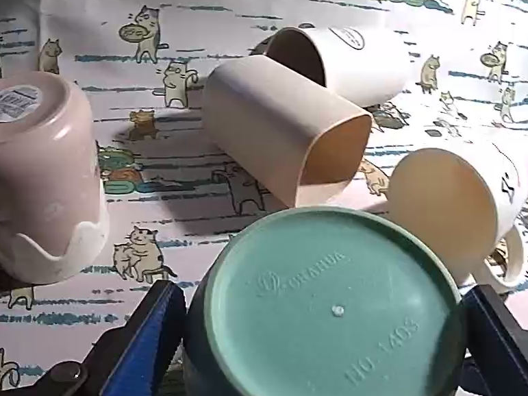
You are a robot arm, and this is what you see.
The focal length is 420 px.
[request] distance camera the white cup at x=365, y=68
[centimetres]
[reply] I'd estimate 33 cm.
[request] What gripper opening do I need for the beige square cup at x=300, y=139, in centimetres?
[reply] It's about 7 cm across.
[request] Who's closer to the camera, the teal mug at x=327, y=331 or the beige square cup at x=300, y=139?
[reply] The closer one is the teal mug.
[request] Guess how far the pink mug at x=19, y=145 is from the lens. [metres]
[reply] The camera is 0.15 m from the pink mug at x=19, y=145.
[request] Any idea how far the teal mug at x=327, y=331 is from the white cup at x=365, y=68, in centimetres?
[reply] Around 27 cm, point to point.
